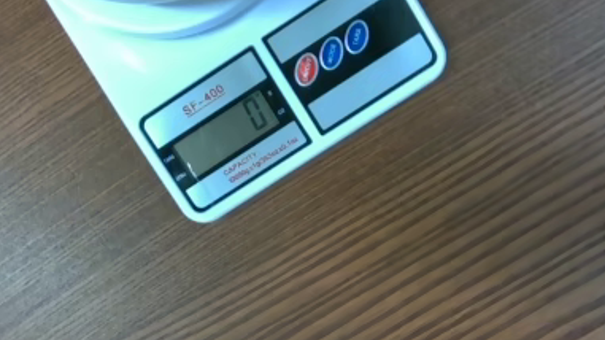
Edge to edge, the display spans 19 mm.
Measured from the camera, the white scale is 252 mm away.
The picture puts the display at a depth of 255 mm.
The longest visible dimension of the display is 50 mm.
